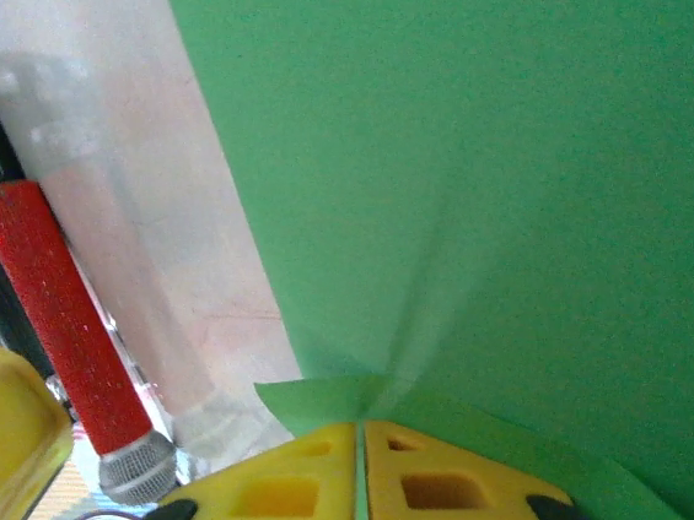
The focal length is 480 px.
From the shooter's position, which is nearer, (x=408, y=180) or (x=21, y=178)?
(x=408, y=180)

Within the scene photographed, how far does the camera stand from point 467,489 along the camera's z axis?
0.227 feet

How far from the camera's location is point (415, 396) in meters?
0.080

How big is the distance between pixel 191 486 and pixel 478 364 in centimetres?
4.4

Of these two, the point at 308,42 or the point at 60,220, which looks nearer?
the point at 308,42

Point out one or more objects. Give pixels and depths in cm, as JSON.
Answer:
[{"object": "red glittery tube", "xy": [70, 315], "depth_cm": 31.0}]

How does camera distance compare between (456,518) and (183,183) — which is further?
(183,183)

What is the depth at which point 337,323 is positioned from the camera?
0.297 ft

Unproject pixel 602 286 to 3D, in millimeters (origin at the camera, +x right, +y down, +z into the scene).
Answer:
(26, 3, 48)

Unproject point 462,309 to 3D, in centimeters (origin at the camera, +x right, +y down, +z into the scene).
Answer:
(1.5, 0.7, 6.4)

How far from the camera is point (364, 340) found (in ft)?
0.280

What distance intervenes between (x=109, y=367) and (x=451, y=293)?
0.314 metres

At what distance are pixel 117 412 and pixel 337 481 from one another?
0.299 m

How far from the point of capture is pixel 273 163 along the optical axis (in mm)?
85

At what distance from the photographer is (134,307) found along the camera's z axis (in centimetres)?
24.0

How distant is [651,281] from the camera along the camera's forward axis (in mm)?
44

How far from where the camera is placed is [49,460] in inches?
3.38

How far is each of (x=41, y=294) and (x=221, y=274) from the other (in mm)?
240
